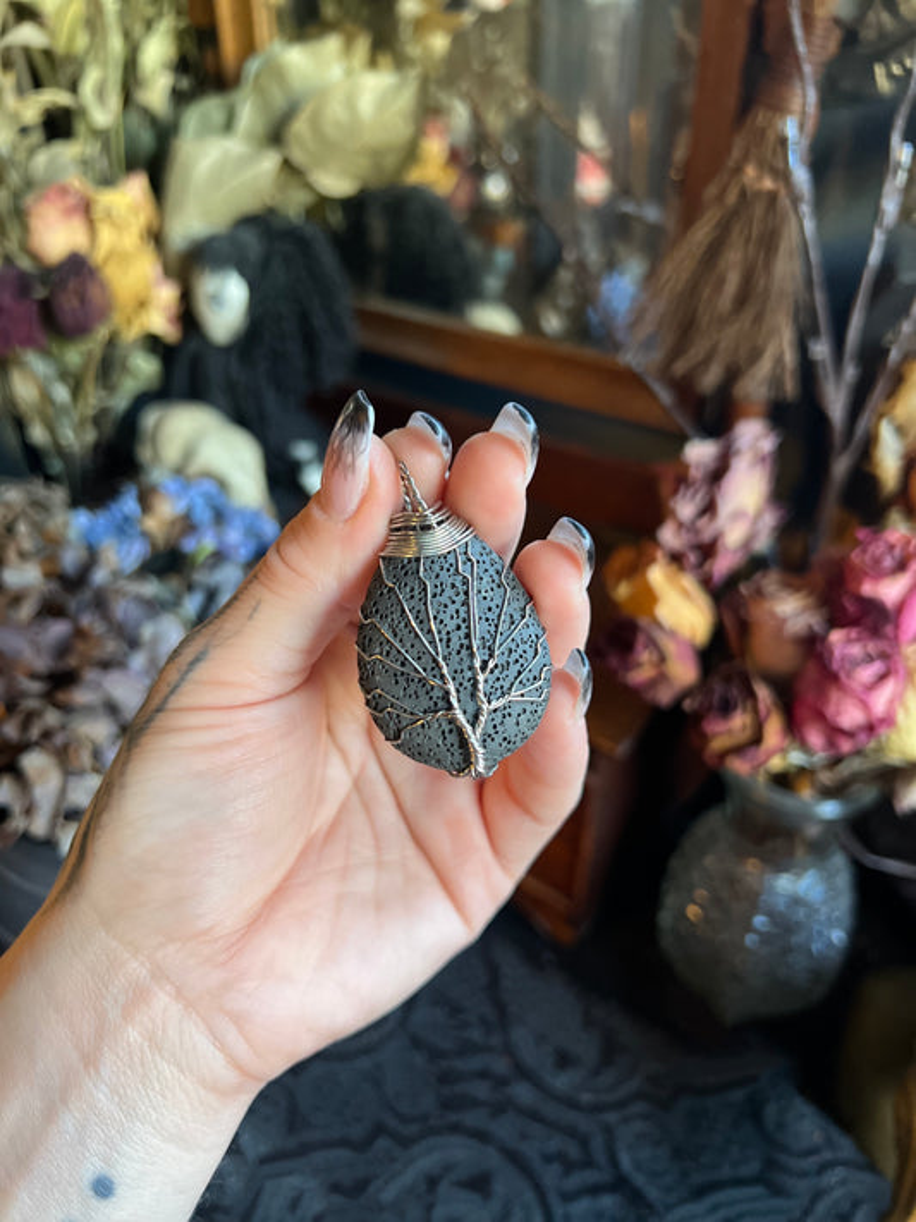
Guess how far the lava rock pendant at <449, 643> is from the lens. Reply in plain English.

From the lens, the lava rock pendant at <449, 643> is about 25.9 centimeters away.

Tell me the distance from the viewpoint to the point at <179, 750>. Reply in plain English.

Along the camera's viewing axis, the point at <179, 750> is 28.2 centimeters out.

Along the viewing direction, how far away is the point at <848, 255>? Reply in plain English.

Measured from the camera, the point at <848, 255> is 37.5 centimeters away.

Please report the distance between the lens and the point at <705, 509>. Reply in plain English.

The z-distance from the camera to the point at <705, 509> is 34.0 centimeters.

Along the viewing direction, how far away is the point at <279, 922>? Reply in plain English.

From where the picture was taken, the point at <279, 922> is about 31.0 centimeters away.

